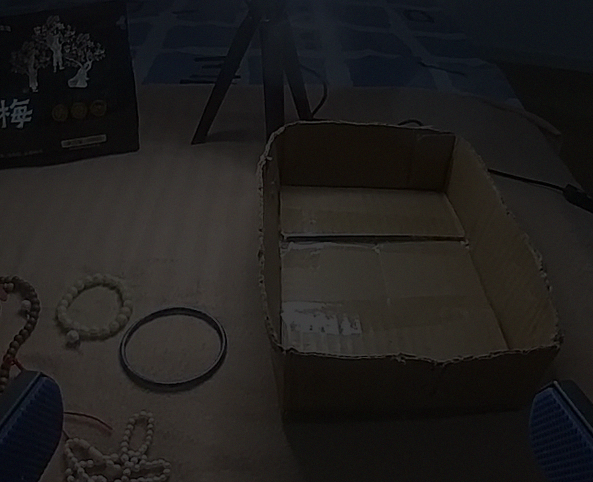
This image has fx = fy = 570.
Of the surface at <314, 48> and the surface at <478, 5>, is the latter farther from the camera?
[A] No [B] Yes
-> B
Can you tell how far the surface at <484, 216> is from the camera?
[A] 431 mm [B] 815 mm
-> A
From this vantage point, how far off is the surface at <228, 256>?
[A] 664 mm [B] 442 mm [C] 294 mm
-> B
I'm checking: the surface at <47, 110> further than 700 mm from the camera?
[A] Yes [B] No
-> B
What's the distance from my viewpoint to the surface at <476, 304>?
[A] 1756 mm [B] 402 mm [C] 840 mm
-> B
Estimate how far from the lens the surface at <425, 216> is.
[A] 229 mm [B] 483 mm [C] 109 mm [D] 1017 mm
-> B
